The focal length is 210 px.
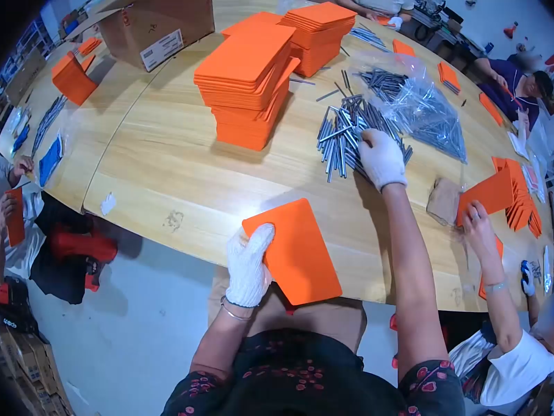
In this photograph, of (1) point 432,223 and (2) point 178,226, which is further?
(1) point 432,223

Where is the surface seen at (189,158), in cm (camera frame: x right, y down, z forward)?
(-17.8, -10.2, 40.0)

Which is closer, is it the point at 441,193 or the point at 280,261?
the point at 280,261

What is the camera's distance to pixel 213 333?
12.40 inches

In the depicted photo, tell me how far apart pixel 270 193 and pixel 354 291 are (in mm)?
240

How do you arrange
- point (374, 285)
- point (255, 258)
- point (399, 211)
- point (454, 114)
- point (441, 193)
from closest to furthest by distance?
point (255, 258) → point (399, 211) → point (374, 285) → point (441, 193) → point (454, 114)

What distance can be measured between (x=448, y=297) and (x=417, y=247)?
0.813 feet

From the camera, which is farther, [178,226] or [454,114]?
[454,114]

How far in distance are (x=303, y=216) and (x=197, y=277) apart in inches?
34.47

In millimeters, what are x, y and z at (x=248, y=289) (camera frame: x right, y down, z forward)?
(-42, 116, 292)

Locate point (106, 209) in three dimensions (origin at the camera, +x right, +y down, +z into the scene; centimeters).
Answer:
(-38.2, -0.3, 36.4)

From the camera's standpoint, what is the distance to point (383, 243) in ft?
1.257

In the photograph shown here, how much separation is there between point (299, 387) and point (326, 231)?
10.82 inches

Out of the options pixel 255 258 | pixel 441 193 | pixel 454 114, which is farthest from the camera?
pixel 454 114

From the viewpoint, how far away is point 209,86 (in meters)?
0.263

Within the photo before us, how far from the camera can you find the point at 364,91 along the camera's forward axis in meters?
0.488

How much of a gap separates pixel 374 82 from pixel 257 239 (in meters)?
0.552

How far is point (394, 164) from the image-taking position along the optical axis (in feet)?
1.062

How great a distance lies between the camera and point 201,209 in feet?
1.232

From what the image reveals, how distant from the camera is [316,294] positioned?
346 mm

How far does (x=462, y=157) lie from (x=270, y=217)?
0.619m

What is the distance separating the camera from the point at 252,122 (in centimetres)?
33.1

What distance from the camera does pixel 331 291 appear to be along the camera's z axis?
34.2cm
